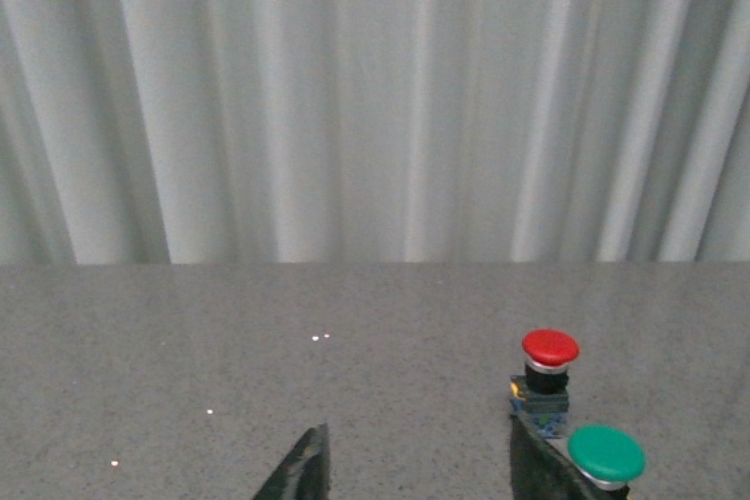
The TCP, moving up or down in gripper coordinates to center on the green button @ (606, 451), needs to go 0.12m down.
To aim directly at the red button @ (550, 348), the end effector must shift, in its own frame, down.
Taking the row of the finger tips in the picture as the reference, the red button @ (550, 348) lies above it.
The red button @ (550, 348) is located 0.28m from the end effector's fingertips.
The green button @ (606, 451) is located 0.21m from the end effector's fingertips.
